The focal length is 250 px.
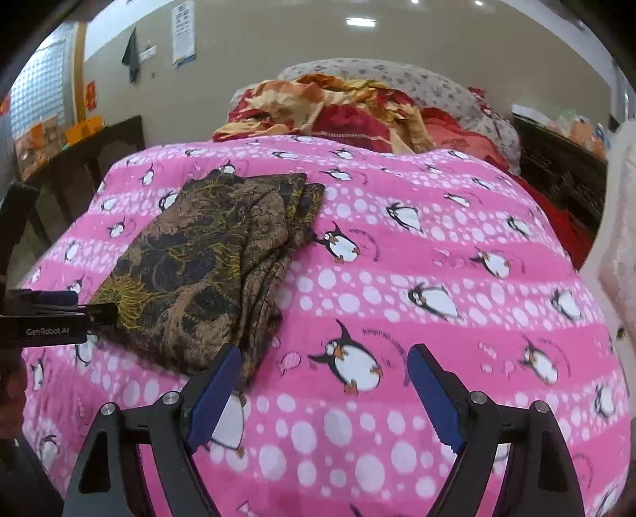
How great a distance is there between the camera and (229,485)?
0.368 feet

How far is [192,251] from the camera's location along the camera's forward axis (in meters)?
0.219

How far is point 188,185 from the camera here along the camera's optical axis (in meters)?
0.339

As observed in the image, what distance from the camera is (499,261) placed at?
0.252 metres

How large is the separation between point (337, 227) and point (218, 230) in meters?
0.139

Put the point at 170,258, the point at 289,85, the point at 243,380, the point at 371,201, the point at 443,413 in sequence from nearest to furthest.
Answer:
the point at 443,413
the point at 243,380
the point at 170,258
the point at 371,201
the point at 289,85

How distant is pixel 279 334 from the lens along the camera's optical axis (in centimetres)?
20.2

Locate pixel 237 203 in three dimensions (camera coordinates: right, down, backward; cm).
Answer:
(-10.2, -9.7, -28.2)

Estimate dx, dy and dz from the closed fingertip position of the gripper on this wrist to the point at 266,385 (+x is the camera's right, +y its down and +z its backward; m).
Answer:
(-0.041, 0.040, -0.040)

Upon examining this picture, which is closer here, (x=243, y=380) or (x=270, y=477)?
(x=270, y=477)

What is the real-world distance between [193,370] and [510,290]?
330mm

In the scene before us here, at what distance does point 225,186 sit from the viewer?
1.031ft

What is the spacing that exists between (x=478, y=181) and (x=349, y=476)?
49.6 cm

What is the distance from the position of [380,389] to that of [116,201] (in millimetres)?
561

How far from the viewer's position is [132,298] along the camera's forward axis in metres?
0.183

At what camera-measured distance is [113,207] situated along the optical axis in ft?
1.143

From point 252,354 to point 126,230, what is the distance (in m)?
0.344

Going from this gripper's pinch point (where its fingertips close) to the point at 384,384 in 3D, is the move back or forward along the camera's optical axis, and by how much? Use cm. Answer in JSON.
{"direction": "forward", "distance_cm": 3.9}

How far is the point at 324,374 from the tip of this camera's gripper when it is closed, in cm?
5.7

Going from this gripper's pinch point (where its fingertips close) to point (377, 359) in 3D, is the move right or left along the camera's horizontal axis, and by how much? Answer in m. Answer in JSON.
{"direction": "right", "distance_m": 0.044}

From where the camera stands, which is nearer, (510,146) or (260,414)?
(260,414)

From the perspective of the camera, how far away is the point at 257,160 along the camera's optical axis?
0.374m

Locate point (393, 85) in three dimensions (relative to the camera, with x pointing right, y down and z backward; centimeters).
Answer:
(28.5, -76.9, -70.4)

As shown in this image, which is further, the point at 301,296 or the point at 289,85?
the point at 289,85

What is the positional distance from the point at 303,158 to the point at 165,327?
36.0 cm

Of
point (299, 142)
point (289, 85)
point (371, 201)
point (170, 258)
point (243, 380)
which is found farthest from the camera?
point (289, 85)

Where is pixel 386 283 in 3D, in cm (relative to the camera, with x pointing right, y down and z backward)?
(6.7, 0.1, -24.1)
